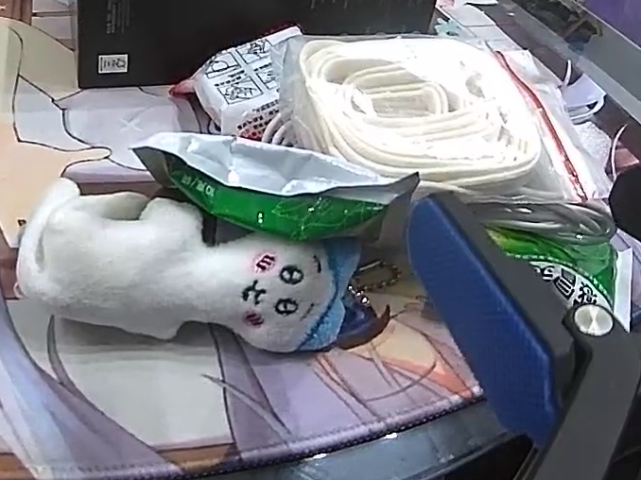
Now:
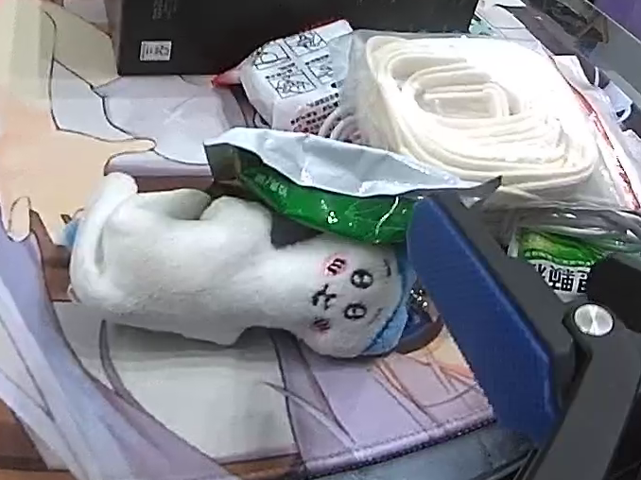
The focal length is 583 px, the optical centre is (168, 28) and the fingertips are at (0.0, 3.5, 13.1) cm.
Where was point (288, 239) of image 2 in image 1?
[222, 238]
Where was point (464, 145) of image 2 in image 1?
[395, 143]
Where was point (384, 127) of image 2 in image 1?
[315, 128]
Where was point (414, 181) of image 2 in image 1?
[337, 179]
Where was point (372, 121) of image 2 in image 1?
[304, 123]
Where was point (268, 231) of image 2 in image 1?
[198, 229]
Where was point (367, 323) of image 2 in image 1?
[300, 318]
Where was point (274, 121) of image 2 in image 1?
[223, 126]
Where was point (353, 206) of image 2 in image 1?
[279, 205]
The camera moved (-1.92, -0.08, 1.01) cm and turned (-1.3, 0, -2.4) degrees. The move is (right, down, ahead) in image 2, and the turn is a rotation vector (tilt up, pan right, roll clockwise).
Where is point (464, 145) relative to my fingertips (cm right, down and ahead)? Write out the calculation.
Same point in image 1: (395, 143)
Lens distortion: too large to triangulate
Estimated depth ~ 14.3 cm
Right of the camera ~ 8.1 cm
Down from the camera ~ 3.2 cm
Offset = (right, down, depth) - fingertips = (8.1, 3.2, 14.3) - (0.0, 3.5, 13.1) = (8.1, -0.3, 1.2) cm
Between the fingers? no
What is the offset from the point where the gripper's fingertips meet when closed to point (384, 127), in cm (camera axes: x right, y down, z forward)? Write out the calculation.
Same point in image 1: (315, 128)
Lens distortion: too large to triangulate
Estimated depth ~ 15.2 cm
Right of the camera ~ 6.0 cm
Down from the camera ~ 2.7 cm
Offset = (right, down, depth) - fingertips = (6.0, 2.7, 15.2) - (0.0, 3.5, 13.1) = (6.0, -0.8, 2.1) cm
Between the fingers? no
